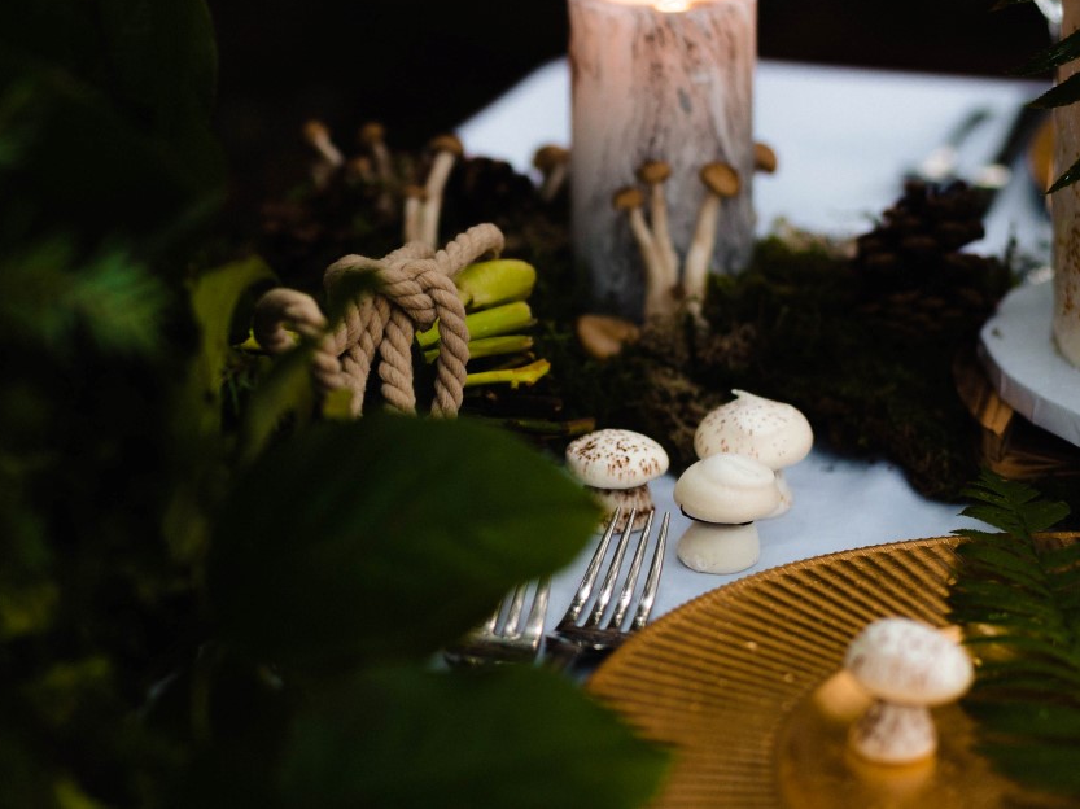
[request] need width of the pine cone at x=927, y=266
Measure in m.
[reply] approximately 0.056 meters
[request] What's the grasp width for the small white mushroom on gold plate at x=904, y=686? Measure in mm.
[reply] approximately 37 millimeters
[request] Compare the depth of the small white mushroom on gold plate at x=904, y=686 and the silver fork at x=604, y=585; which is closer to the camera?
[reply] the small white mushroom on gold plate
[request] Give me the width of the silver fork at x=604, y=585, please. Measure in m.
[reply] approximately 0.023 meters
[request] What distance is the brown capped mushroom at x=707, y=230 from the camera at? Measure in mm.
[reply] approximately 764 millimeters
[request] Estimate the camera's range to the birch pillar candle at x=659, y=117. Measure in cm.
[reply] approximately 76.6 centimeters
